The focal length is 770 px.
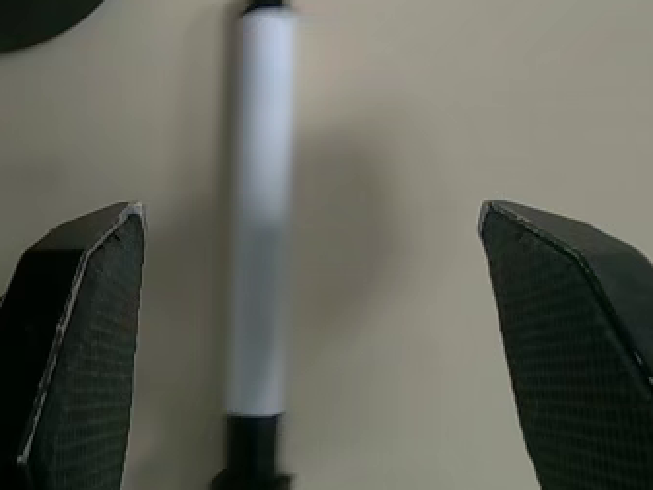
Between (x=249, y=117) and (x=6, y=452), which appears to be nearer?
(x=6, y=452)

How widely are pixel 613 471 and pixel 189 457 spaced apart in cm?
7.5

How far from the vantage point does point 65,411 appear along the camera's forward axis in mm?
67

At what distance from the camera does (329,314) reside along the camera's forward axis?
0.419ft

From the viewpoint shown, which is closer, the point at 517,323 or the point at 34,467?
the point at 34,467

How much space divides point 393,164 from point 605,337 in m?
0.06

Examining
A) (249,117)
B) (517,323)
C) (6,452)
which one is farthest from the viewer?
(249,117)

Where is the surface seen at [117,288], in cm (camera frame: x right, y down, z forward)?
(-2.7, 0.6, 9.8)

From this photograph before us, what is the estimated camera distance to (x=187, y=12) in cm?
13.6

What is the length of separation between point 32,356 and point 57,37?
8.7cm

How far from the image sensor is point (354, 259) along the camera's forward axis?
0.13 m

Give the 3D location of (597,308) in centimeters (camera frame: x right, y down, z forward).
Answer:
(2.5, 0.6, 7.4)

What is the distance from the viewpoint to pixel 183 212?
0.13 metres

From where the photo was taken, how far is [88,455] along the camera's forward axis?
7.4 cm

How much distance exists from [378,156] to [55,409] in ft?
0.26

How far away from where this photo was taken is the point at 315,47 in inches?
5.23

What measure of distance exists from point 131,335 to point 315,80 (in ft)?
0.18

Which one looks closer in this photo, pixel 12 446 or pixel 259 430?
pixel 12 446

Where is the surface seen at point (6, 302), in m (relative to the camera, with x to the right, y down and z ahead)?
(-0.030, 0.006, 0.071)

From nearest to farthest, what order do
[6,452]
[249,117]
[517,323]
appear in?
[6,452], [517,323], [249,117]

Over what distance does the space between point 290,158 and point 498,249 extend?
42mm

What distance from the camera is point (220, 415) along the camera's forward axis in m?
0.13

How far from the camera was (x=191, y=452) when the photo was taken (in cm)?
12.8
